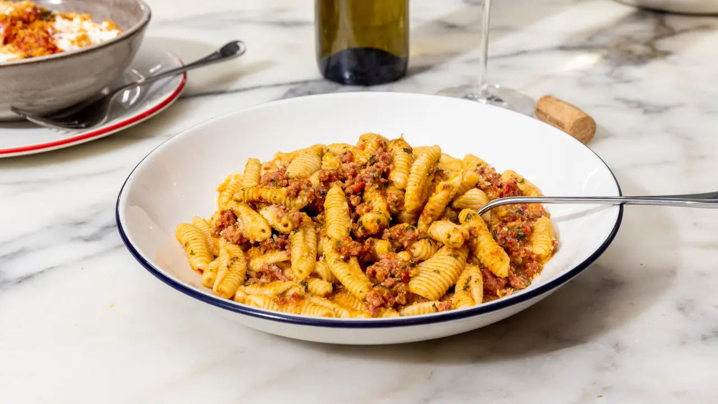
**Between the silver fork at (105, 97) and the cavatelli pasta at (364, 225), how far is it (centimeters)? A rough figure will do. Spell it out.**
twenty-eight centimetres

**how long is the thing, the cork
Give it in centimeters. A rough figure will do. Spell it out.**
five centimetres

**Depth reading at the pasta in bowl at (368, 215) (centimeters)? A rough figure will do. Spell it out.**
fifty-four centimetres

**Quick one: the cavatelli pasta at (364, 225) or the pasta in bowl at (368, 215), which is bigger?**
the pasta in bowl

